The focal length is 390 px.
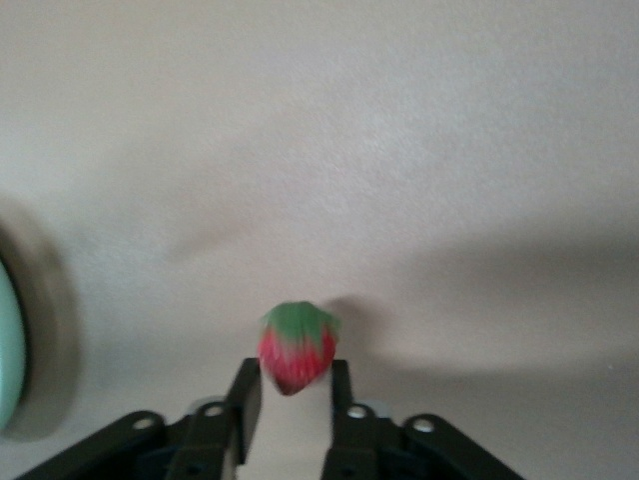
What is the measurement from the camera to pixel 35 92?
0.863ft

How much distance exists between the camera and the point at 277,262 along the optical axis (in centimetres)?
20.0

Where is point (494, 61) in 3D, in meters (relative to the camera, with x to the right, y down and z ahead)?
(0.068, -0.070, 0.150)

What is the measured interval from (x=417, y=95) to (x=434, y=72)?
0.011 meters

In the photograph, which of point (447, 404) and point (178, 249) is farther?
point (178, 249)

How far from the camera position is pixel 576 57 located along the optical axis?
13.9 centimetres

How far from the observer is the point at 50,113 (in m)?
0.259

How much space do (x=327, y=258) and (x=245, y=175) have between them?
63mm

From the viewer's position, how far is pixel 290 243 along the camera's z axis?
0.196 meters

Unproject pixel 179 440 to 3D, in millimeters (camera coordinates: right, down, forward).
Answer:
(-41, 58, 111)

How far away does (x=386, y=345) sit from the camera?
7.08 inches

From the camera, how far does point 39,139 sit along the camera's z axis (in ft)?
0.874

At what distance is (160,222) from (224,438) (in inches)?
6.17

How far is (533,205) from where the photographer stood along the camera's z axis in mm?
150

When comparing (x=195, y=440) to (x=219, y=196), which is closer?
(x=195, y=440)

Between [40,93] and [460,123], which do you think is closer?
[460,123]

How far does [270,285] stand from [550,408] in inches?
5.38

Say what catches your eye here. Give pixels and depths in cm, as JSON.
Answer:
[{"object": "strawberry", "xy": [297, 347], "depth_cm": 14.2}]
